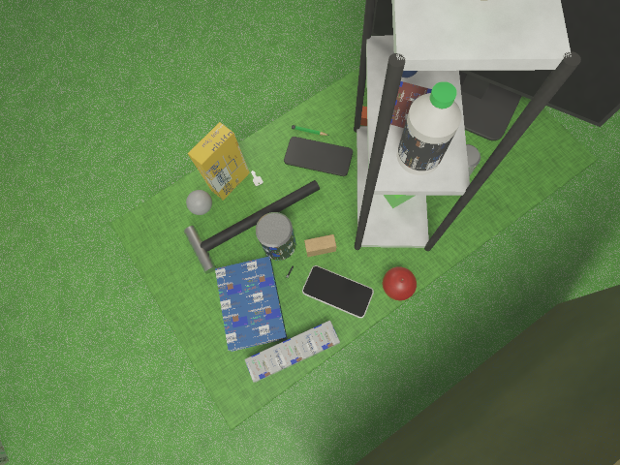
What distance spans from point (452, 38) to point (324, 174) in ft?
2.06

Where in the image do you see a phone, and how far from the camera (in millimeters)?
(318, 156), 1019 millimeters

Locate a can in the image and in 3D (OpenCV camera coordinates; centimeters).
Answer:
(276, 235), at (-6.6, 0.7, 85.4)

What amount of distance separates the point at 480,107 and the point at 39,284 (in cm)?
161.8

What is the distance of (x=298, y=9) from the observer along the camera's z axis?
198.0 cm

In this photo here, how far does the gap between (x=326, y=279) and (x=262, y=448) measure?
801 mm

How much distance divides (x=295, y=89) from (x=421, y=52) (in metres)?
1.53

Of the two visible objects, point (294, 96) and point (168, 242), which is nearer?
point (168, 242)

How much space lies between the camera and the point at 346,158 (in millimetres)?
1014

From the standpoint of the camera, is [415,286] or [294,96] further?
[294,96]

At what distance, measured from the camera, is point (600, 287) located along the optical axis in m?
1.53

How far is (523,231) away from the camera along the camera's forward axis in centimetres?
160.5

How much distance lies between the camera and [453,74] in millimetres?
724

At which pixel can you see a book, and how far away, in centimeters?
[250, 304], 89.4 centimeters

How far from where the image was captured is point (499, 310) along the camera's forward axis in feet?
4.98

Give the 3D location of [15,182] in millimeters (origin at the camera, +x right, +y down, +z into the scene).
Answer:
(-1201, -203, 1764)

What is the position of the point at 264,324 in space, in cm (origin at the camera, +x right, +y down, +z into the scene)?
(-9.2, 18.6, 88.0)

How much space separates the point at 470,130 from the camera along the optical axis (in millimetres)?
1022

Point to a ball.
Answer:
(199, 201)

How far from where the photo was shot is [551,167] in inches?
39.09

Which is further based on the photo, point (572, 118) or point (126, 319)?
point (572, 118)
